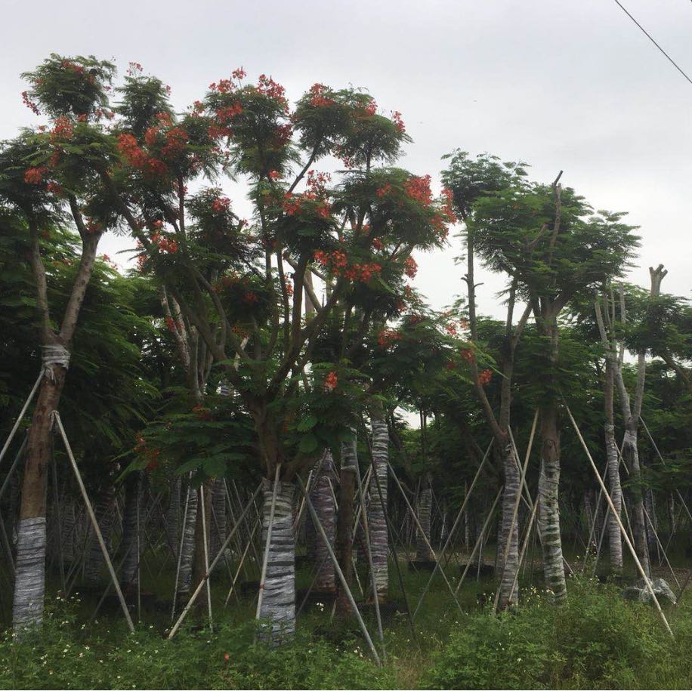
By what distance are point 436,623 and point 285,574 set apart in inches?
161

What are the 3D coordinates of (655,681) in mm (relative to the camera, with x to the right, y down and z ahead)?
(3857, 4192, 8477)

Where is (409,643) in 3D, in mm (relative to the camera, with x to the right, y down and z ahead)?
(987, 4671, 10641)

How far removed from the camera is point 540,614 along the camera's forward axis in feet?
32.6

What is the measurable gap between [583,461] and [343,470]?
12.8 metres

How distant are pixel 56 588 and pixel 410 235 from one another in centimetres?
1229

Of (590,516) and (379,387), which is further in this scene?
(590,516)

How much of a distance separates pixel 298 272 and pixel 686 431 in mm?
16680

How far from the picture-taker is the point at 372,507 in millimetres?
13523

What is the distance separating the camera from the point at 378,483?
1191 cm

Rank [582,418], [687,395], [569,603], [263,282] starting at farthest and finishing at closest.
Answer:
1. [687,395]
2. [582,418]
3. [263,282]
4. [569,603]

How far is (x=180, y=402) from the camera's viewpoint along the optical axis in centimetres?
1402

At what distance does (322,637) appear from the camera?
862cm

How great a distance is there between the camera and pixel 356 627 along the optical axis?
436 inches

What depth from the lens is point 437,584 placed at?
1848 centimetres

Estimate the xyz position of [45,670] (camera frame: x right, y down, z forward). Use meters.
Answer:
(-3.45, 3.75, 7.82)

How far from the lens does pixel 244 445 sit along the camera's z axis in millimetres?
10242

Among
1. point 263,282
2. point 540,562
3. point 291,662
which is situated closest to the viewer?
point 291,662

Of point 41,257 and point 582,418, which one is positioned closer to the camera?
point 41,257

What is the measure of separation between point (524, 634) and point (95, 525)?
622 cm

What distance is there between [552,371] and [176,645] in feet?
28.1

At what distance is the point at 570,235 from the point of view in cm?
1388

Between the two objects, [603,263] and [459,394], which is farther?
[459,394]
